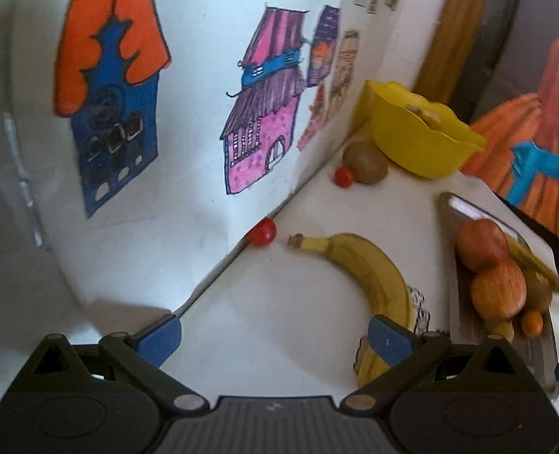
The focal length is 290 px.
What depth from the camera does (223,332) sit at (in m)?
0.192

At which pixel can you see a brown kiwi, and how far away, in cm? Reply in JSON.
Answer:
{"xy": [366, 162], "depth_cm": 35.7}

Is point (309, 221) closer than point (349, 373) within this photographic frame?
No

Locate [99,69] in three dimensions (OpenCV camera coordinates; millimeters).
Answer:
(-50, -46, 63)

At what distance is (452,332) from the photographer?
0.220 metres

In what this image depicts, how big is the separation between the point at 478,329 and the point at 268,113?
28.9 cm

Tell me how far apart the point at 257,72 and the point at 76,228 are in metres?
0.112

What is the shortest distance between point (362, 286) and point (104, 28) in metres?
0.245

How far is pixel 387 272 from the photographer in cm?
22.9

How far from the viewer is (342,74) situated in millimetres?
260

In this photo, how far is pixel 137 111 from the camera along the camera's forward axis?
0.086 m

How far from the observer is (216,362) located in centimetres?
17.6

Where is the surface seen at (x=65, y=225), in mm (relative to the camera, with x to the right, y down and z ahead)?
(-70, -2, 78)

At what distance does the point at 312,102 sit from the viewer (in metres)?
0.207

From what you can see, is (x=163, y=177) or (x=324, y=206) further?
(x=324, y=206)

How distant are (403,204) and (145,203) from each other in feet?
1.118

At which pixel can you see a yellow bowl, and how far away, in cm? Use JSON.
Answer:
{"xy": [419, 138], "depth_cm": 36.6}

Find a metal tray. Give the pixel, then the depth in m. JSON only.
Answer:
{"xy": [453, 257], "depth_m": 0.294}

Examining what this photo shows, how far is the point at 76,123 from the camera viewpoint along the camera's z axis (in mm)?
66

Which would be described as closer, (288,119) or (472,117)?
(288,119)

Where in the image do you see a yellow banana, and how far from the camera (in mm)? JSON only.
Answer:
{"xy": [372, 272], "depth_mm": 235}
